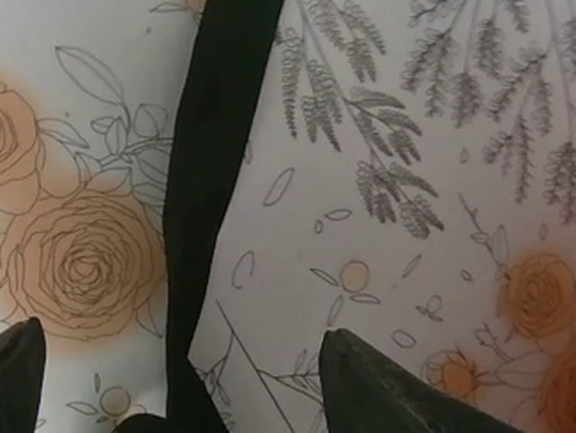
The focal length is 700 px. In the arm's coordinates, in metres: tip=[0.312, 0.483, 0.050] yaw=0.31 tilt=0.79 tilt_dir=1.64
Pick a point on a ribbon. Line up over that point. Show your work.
Ribbon: at (207, 129)
Going straight down, the gripper lands at: (145, 288)
Gap right in the picture ≈ 0.017 m
Gap up in the picture ≈ 0.042 m
Picture right, in the arm's axes = (cos(yaw), sin(yaw)) = (cos(0.31), sin(0.31)) = (0.952, 0.305)
Picture up, in the arm's axes = (-sin(yaw), cos(yaw)) = (-0.305, 0.952)
Move = gap right × picture right + gap up × picture up = 0.017 × (0.952, 0.305) + 0.042 × (-0.305, 0.952) = (0.003, 0.045) m
Target = tip + move = (0.312, 0.483) + (0.003, 0.045) = (0.315, 0.528) m
Length of the move = √(0.003² + 0.045²) = 0.045 m
Lined up to begin with (within 0.02 m)? 0.045 ≥ 0.02, so no
